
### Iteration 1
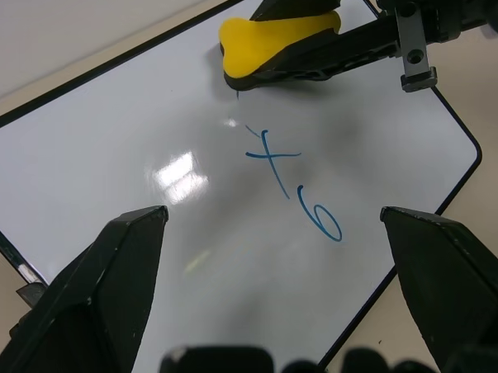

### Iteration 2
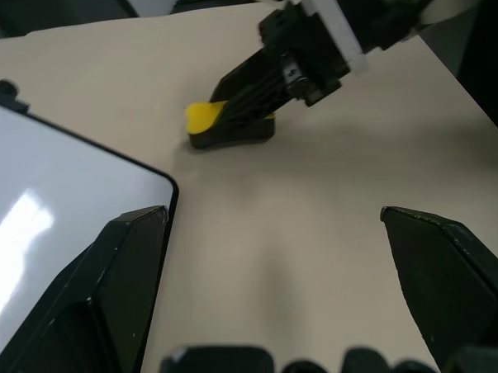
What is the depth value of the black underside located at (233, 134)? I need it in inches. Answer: 10.0 in
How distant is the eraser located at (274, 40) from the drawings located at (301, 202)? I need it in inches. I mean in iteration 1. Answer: 3.7 in
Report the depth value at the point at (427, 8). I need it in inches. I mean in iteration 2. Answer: 6.8 in
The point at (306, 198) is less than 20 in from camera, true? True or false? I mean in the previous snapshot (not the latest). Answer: true
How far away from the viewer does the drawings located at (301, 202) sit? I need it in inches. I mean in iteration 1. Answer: 7.5 in
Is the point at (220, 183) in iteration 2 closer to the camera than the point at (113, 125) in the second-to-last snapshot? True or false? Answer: false
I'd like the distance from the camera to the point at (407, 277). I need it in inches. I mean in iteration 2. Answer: 3.4 in
